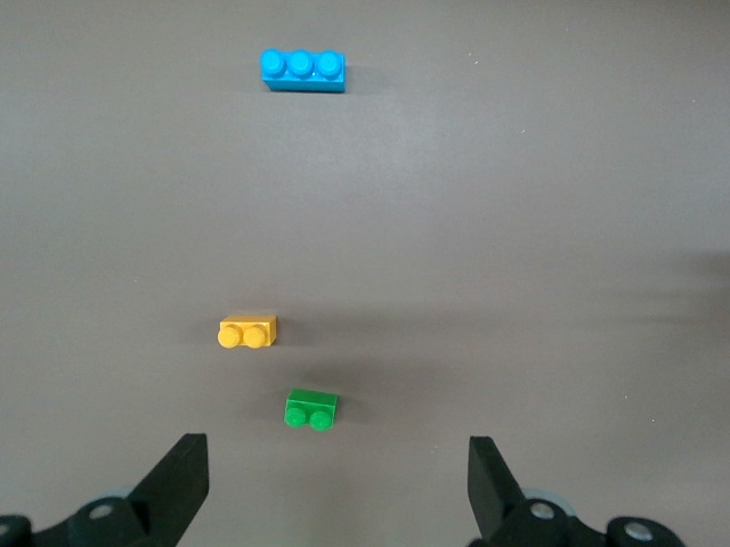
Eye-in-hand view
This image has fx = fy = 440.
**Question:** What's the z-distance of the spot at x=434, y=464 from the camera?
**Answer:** 24.2 in

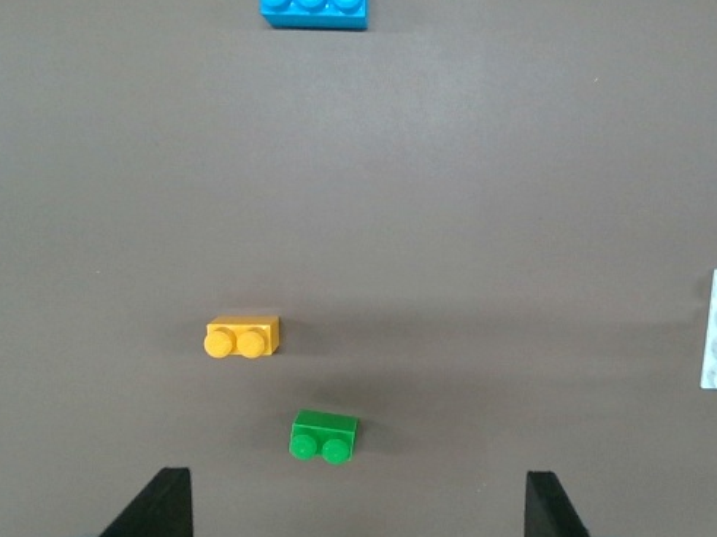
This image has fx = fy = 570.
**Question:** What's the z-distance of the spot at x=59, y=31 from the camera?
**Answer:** 22.1 in

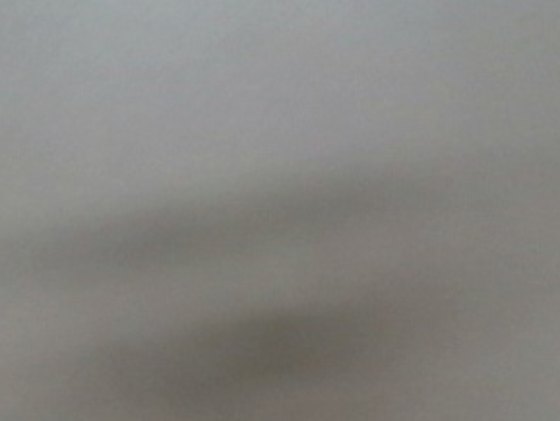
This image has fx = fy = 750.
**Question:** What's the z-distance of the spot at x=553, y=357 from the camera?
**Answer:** 16.5 in

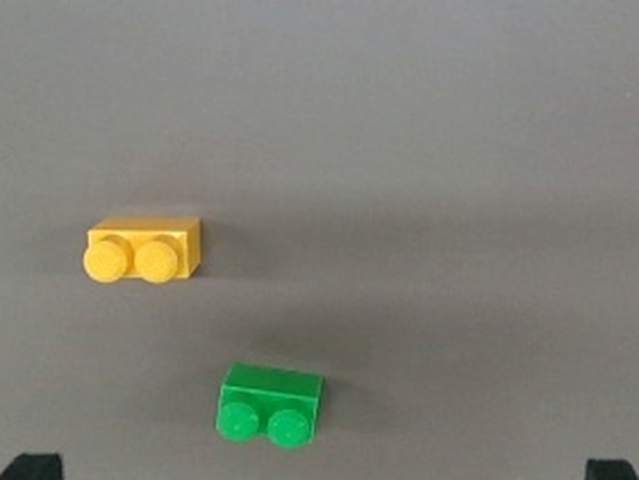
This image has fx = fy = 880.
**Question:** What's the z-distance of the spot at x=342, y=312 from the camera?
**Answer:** 23.7 in

